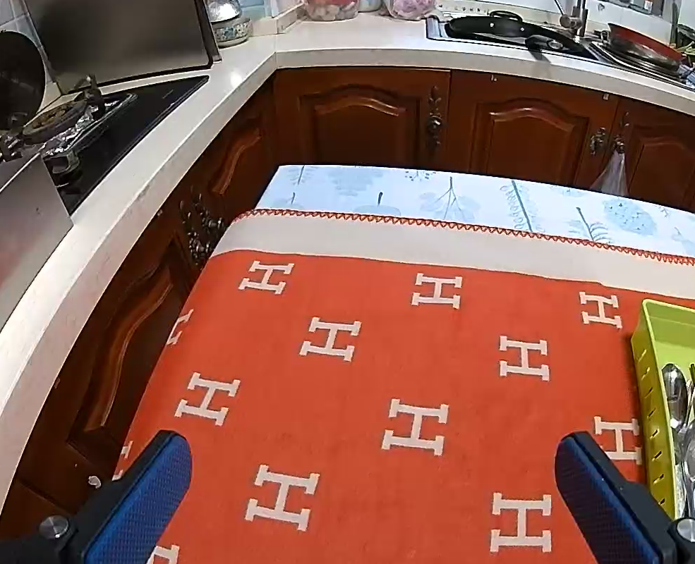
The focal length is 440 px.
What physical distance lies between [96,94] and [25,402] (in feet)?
2.003

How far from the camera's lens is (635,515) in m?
0.064

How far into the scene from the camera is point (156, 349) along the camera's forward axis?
50.2 centimetres

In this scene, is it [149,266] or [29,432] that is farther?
[149,266]

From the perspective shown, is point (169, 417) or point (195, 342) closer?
point (169, 417)

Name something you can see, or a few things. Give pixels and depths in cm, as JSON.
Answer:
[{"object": "orange cloth", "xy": [370, 399], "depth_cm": 34.5}, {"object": "tray", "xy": [653, 342], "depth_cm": 30.8}]

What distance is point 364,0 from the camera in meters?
1.052

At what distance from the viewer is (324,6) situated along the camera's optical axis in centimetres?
97.9

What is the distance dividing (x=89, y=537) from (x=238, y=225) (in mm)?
483

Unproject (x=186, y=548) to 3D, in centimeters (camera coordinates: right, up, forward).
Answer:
(-12.1, -19.2, 25.7)

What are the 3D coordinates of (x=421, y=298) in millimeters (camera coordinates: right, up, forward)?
(72, -16, 421)

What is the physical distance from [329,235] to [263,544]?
337 mm

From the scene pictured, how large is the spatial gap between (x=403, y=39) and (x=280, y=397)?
2.589ft

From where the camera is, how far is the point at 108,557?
0.062 meters

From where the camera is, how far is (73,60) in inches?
29.55

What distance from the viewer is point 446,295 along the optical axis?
42.2 centimetres

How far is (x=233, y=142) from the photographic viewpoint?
70.7 cm
